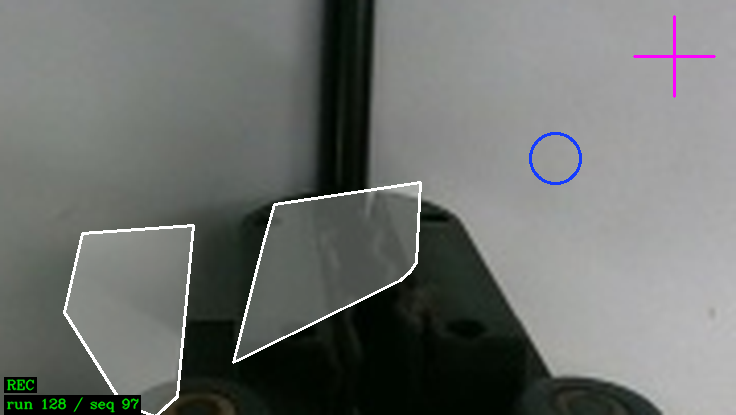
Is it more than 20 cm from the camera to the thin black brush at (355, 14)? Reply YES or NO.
NO
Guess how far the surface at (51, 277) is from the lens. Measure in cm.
Close to 9.8 cm.
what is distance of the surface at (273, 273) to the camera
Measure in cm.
8.1 cm from the camera.
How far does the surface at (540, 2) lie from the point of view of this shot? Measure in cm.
Somewhere near 10.9 cm.
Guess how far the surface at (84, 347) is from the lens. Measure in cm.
That's 10.1 cm.
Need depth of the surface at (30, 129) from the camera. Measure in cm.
About 9.5 cm from the camera.
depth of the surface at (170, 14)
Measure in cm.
Its depth is about 9.7 cm.
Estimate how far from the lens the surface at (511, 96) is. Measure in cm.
That's 11.1 cm.
